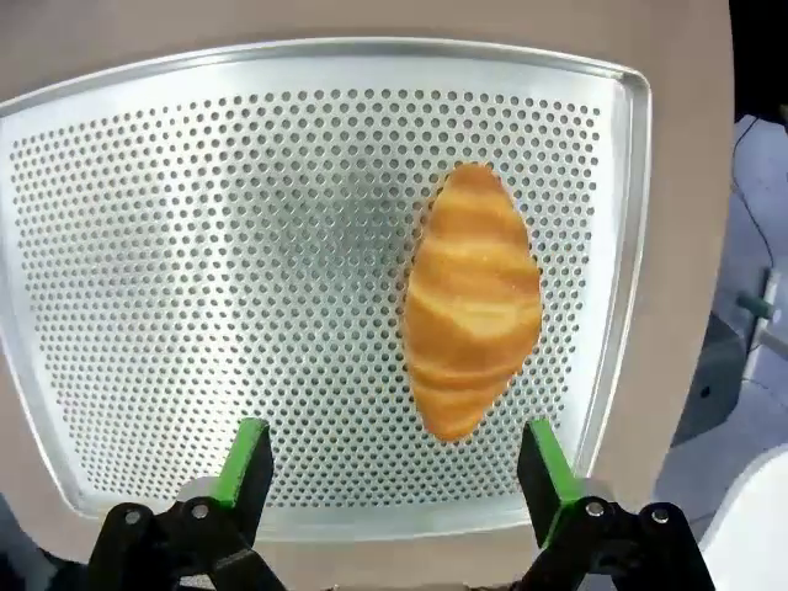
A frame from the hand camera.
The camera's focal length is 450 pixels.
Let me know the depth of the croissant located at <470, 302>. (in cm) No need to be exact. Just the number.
19
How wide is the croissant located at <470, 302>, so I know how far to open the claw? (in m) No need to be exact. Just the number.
0.07
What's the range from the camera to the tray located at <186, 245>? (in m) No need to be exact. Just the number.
0.22
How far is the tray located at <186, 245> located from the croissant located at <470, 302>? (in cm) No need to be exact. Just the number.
15
